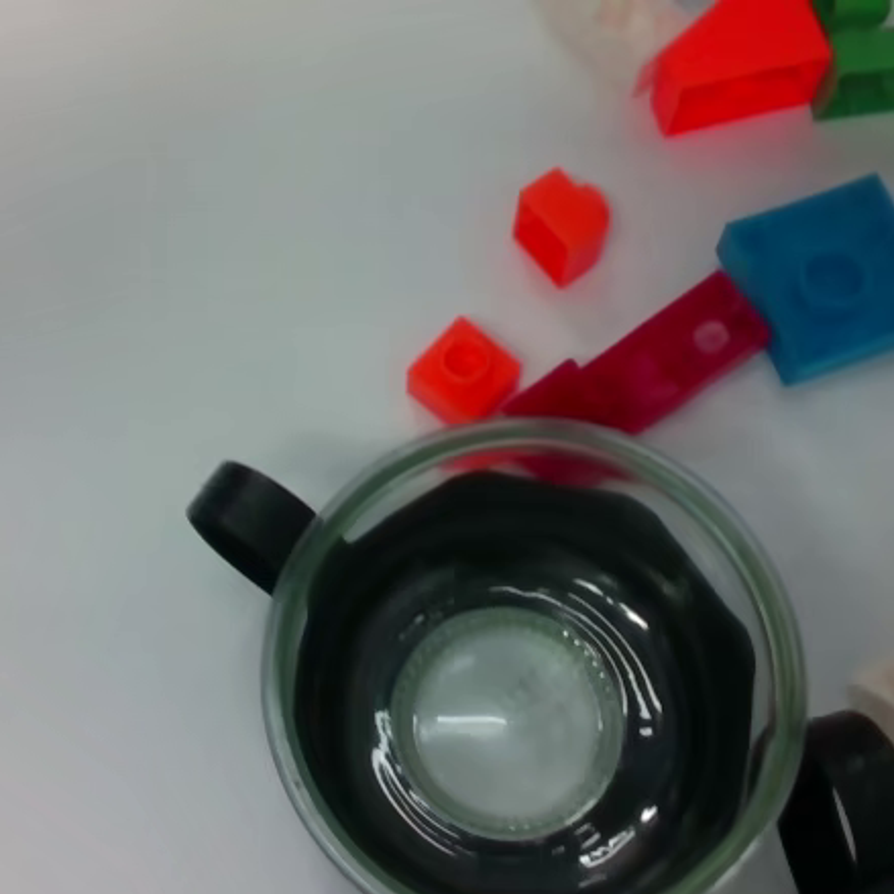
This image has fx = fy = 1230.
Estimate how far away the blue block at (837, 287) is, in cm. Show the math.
Actual size ≈ 3.2 cm
Edges: (796, 204), (871, 355)
Apparent size = √((871 - 796)² + (355 - 204)²) = 169 px
Depth = focal length · actual size / apparent size = 1230 · 3.2 / 169 = 23.3 cm
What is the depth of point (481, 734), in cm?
21.1
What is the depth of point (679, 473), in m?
0.197
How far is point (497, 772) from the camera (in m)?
0.209
